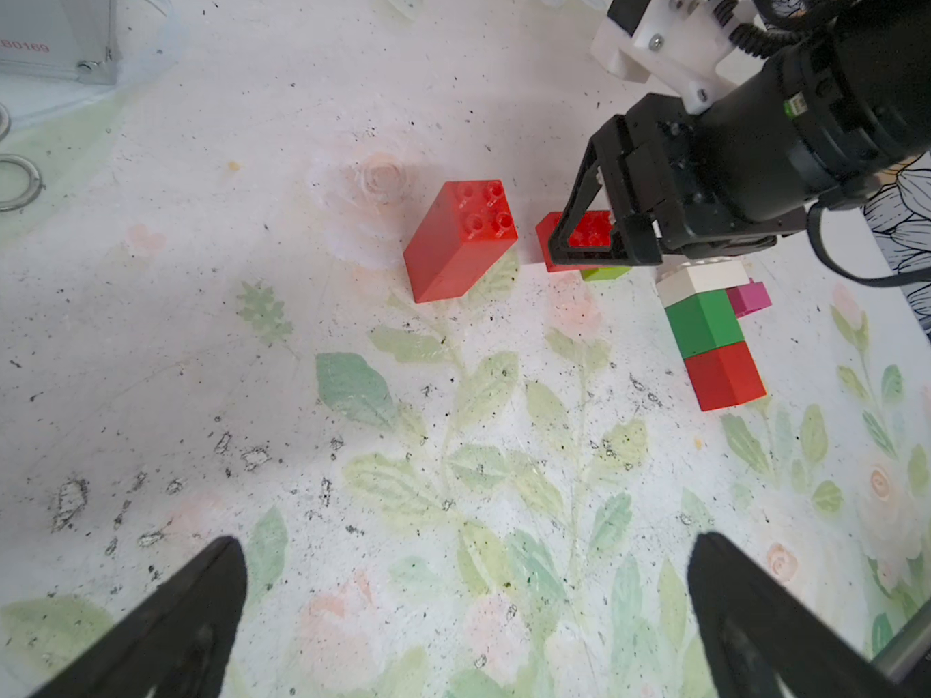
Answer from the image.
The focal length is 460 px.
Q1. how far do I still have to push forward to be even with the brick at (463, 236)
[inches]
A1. 6 inches.

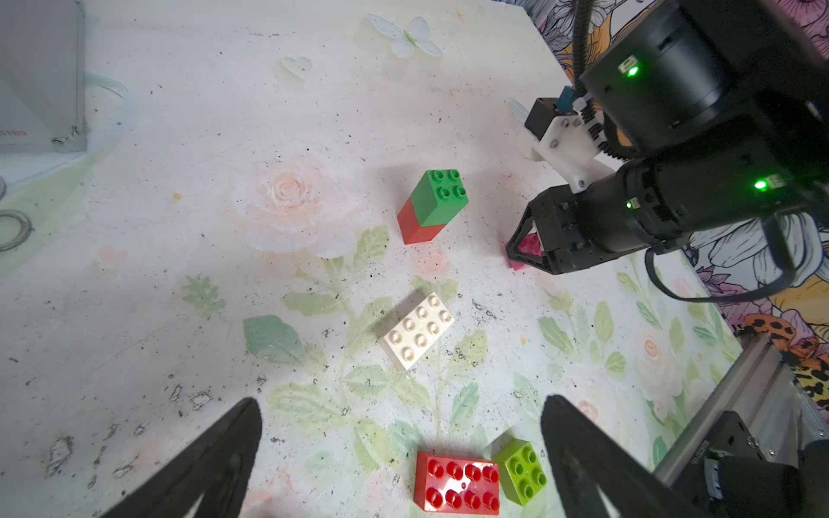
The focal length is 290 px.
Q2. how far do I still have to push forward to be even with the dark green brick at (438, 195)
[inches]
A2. 7 inches.

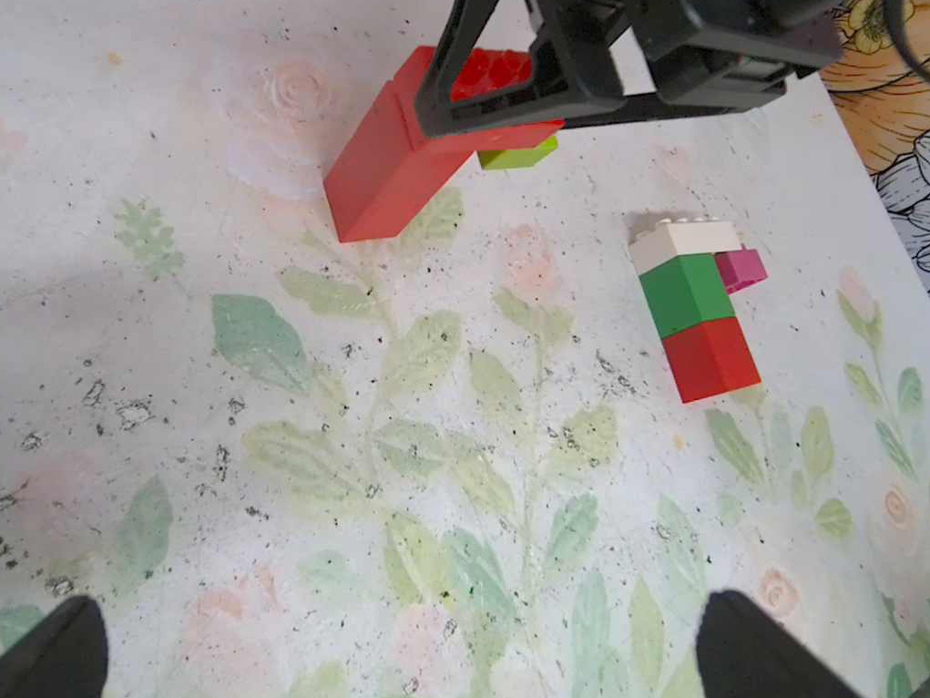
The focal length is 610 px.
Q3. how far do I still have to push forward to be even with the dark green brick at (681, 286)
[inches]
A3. 10 inches.

